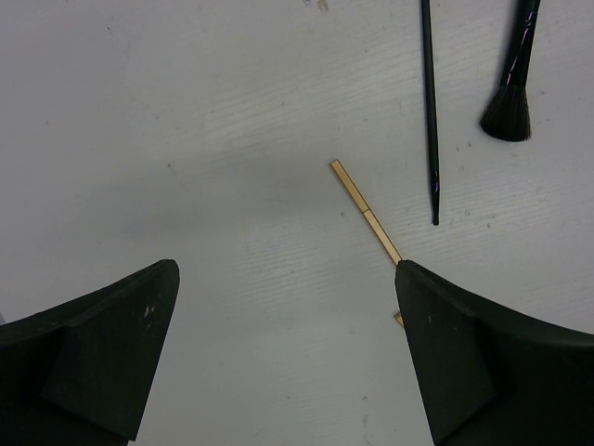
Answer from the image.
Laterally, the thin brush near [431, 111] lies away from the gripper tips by 4 inches right.
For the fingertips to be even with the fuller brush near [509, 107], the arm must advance 4 inches.
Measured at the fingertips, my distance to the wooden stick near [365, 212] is 4 inches.
